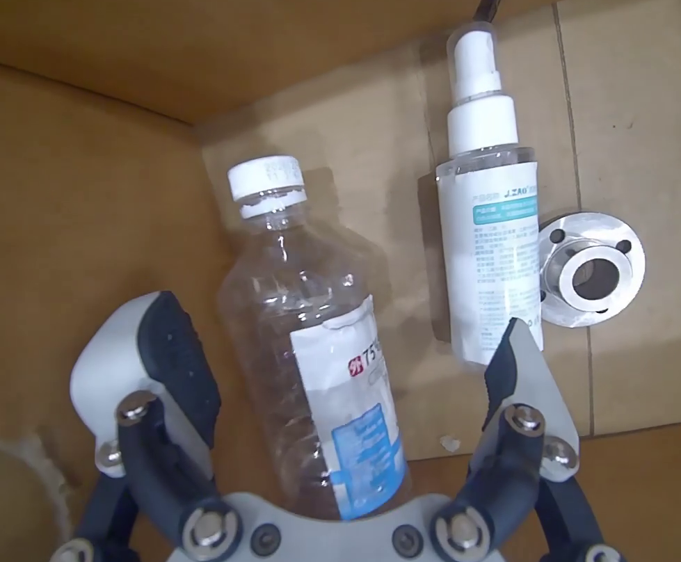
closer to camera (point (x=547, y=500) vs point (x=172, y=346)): Point (x=547, y=500)
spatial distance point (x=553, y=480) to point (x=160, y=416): 9 cm
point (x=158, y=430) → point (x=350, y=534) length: 5 cm
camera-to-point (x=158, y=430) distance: 7 cm
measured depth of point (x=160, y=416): 8 cm
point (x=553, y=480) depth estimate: 7 cm
